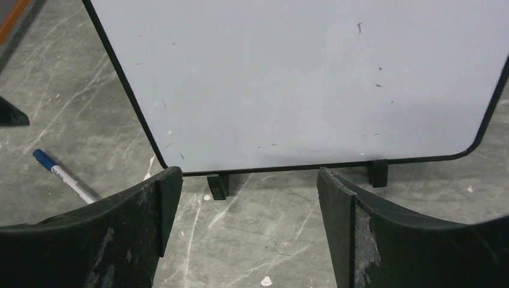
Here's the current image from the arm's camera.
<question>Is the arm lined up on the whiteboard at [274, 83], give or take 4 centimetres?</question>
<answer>yes</answer>
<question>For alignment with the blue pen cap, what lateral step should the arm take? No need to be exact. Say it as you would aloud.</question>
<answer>left: twenty-eight centimetres</answer>
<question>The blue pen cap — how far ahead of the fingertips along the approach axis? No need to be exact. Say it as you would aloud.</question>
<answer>twelve centimetres</answer>
